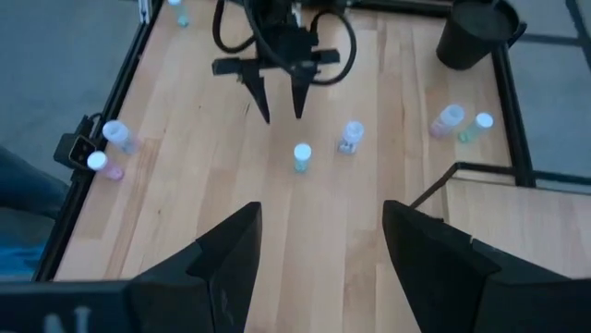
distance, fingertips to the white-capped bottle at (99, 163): 446 mm.
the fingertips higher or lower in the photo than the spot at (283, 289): Higher.
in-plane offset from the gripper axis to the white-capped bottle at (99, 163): Left by 300 mm; down by 97 mm.
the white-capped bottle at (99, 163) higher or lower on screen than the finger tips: Higher.
